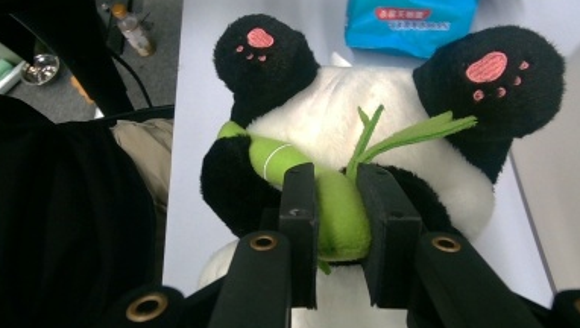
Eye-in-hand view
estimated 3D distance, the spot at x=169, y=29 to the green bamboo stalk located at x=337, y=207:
1409 mm
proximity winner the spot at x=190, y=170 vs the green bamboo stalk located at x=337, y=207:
The green bamboo stalk located at x=337, y=207
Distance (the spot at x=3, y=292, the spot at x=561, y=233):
455 mm
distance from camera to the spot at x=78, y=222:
342 mm
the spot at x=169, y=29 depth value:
1302 mm
